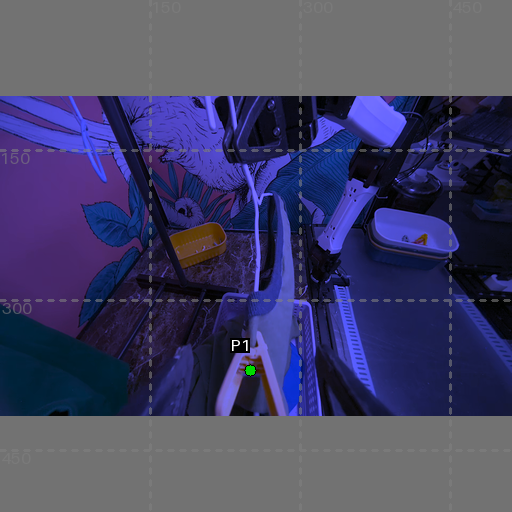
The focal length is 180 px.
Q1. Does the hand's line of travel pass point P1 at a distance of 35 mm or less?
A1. yep

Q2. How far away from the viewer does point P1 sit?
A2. 102 mm

